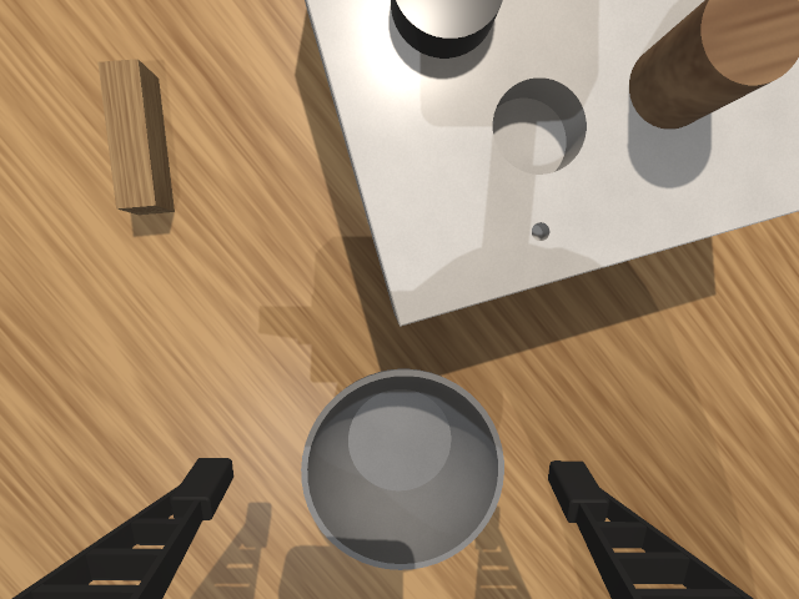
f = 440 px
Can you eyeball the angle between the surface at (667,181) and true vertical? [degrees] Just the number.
90
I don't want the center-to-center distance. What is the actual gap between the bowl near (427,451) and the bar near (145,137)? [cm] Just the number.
11.5
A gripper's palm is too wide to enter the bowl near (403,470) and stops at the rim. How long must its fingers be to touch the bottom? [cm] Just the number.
3.4
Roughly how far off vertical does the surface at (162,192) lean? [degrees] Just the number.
0
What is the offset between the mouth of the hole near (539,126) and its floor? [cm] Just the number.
1.7
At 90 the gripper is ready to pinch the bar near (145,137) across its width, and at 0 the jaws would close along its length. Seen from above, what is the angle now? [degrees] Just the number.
84
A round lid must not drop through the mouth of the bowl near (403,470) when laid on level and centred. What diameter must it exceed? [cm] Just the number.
7.7
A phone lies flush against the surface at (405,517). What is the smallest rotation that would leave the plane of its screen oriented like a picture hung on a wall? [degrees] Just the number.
27
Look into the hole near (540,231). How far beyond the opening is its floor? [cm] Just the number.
0.7
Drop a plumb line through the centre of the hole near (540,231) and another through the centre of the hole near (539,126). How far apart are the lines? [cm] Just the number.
3.7
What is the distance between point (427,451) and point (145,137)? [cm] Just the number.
19.0
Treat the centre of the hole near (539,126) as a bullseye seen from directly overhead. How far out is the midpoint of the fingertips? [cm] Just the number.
12.4
